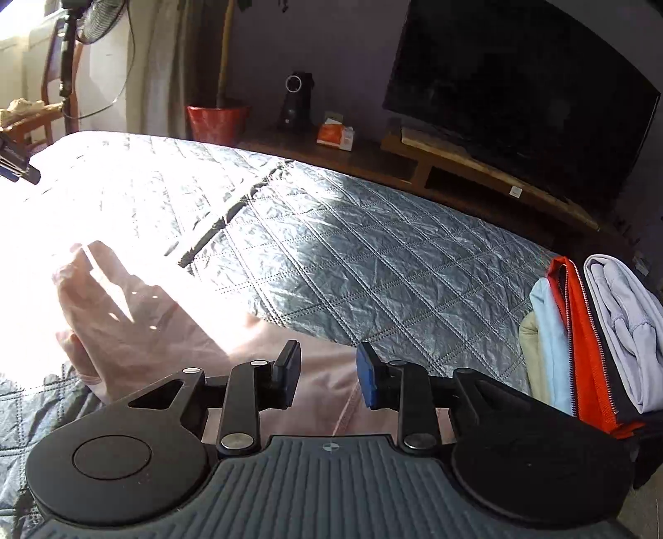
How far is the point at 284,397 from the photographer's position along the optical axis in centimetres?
9.3

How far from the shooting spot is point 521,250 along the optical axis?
466 mm

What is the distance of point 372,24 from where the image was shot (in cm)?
78.5

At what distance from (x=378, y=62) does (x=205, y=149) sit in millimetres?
731

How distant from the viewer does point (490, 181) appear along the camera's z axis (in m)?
0.853

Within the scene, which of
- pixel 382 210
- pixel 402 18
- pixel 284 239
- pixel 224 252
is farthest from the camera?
pixel 402 18

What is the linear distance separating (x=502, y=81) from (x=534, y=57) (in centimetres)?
17.0

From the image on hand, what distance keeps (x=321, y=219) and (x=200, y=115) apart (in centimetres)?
81.7

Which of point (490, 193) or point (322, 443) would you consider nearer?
point (322, 443)

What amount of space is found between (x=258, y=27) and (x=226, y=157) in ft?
2.574

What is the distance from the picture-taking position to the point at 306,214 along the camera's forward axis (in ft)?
1.321

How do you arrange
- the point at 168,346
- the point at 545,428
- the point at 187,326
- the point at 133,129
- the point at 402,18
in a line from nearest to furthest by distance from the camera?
the point at 545,428 → the point at 168,346 → the point at 187,326 → the point at 402,18 → the point at 133,129

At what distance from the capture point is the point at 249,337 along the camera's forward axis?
0.233 meters

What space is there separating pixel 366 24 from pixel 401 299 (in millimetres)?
1007

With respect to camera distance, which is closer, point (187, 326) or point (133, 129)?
point (187, 326)

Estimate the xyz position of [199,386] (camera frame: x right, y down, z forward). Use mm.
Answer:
(-37, 31, 79)

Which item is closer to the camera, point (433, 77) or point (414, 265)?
point (414, 265)

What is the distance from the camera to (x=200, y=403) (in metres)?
0.077

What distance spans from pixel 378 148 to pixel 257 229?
870 mm

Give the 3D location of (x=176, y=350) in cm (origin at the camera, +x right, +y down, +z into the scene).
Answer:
(-10.5, 4.9, 18.9)

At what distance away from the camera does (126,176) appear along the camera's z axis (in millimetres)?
404

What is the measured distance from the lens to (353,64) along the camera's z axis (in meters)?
0.892

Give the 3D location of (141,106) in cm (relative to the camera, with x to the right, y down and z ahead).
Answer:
(-77.8, -70.9, 96.0)
